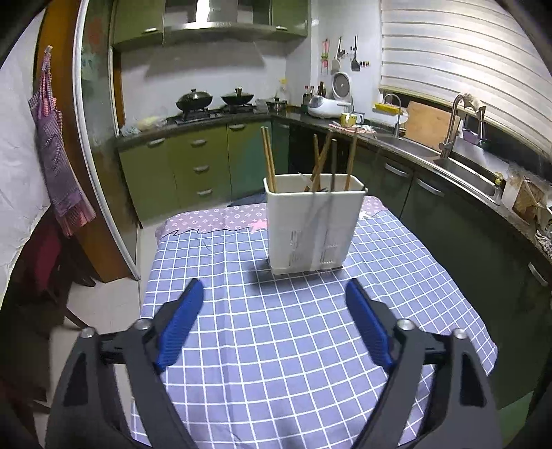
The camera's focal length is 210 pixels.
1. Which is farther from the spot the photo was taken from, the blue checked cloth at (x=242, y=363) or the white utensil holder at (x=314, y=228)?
The white utensil holder
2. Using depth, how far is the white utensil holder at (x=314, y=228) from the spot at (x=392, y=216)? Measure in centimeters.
~34.1 centimeters
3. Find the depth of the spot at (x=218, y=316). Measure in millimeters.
~294 millimeters
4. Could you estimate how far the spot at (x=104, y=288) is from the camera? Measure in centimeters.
~108.8 centimeters
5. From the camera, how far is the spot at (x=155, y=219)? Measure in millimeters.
~1671 millimeters
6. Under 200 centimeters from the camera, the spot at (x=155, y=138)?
Yes
